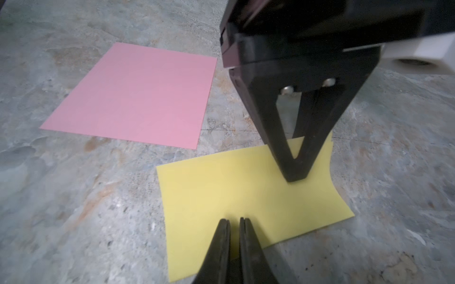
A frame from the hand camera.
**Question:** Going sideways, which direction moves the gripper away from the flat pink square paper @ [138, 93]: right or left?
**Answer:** right

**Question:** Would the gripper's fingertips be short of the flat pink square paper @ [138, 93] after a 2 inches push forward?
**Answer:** yes

